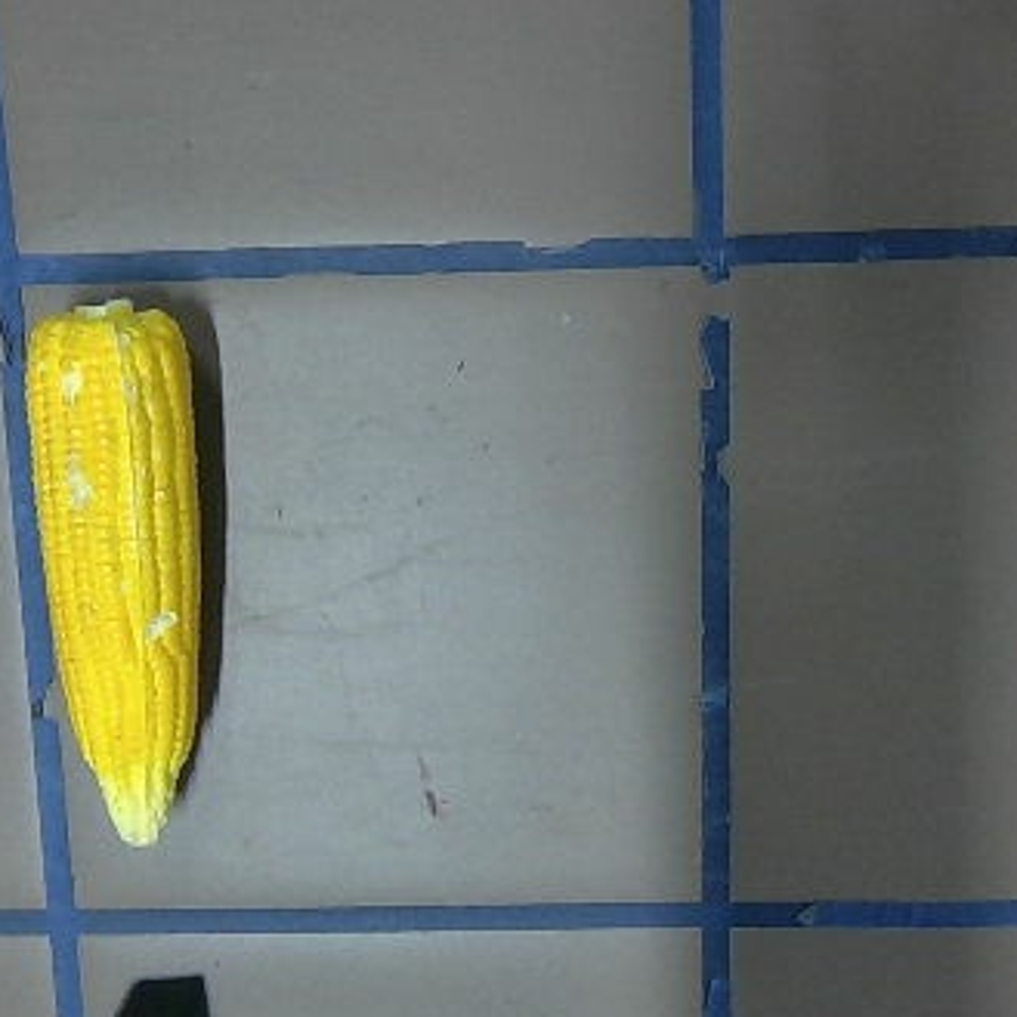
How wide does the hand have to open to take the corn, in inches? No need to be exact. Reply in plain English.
I'd say 2 in.

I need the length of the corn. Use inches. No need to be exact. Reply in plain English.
About 7 in, I think.

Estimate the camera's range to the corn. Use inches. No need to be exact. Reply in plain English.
I'd estimate 18 in.

